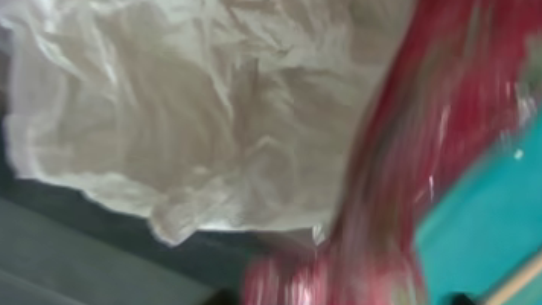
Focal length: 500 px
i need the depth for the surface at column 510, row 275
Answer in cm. 22.1
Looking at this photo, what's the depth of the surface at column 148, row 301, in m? 0.271
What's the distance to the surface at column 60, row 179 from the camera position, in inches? 6.3
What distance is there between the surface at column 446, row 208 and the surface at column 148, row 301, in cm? 16.1
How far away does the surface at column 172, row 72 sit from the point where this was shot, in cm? 15.8
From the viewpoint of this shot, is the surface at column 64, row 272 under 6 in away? no
